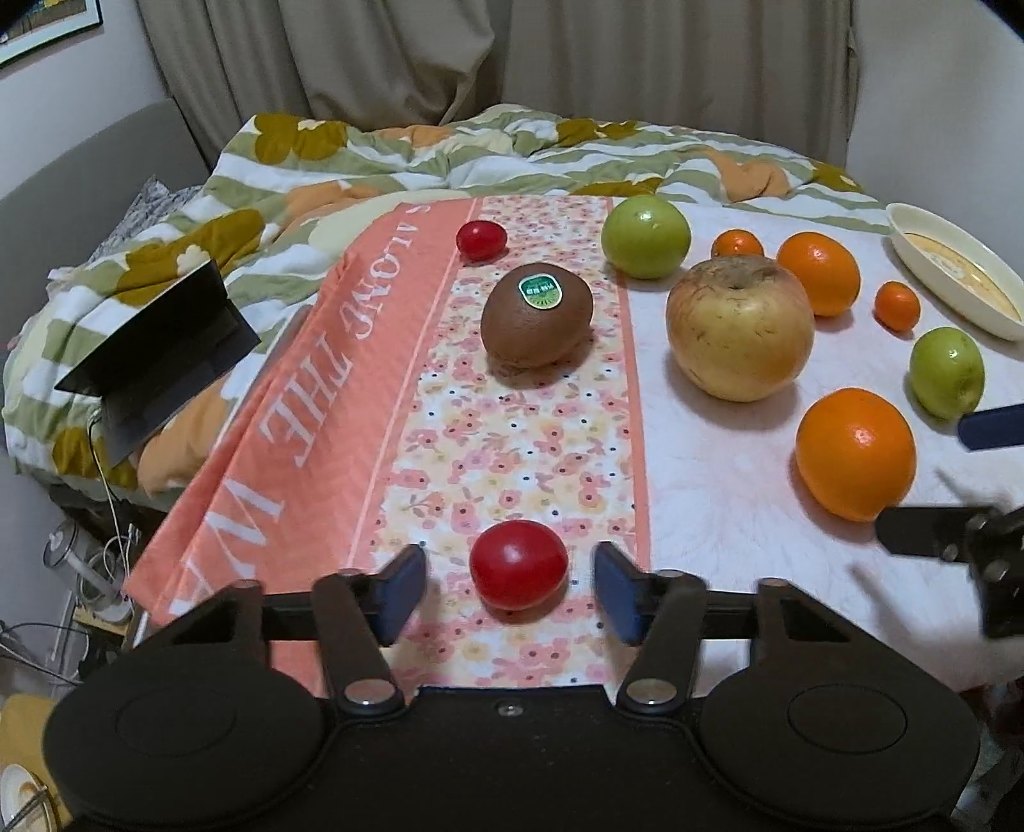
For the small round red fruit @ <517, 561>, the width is thirty-three millimetres.
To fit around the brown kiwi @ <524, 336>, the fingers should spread fifty millimetres.
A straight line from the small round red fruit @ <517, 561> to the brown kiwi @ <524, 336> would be one hundred seven millimetres long.
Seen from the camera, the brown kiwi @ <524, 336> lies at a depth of two hundred fifteen millimetres.
